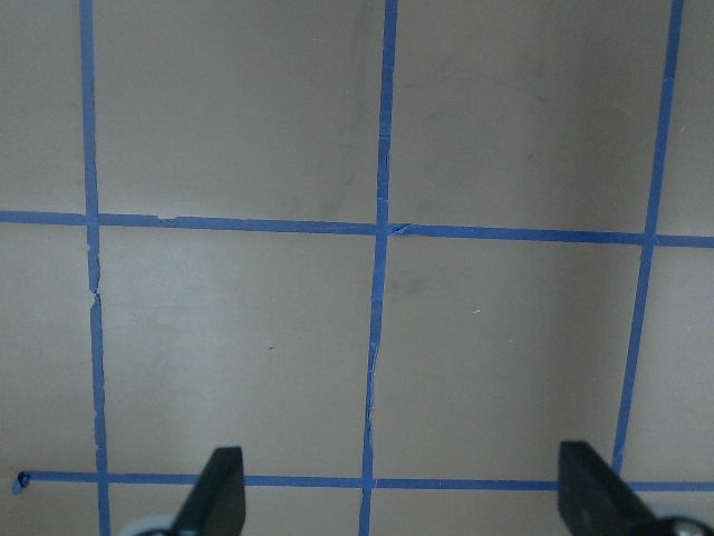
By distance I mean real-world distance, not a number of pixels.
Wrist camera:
* **straight-line distance the spot at pixel 571,201 to the spot at pixel 147,470:** 45.1 cm.
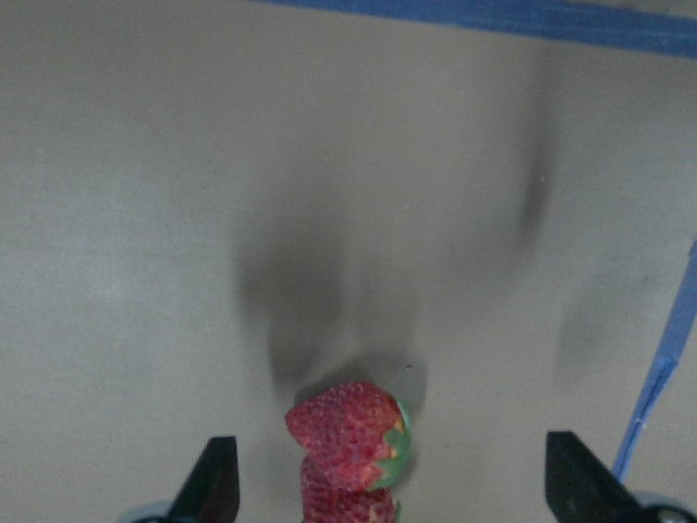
* **straight-line distance the spot at pixel 11,159 to the spot at pixel 26,275:** 3.3 cm.
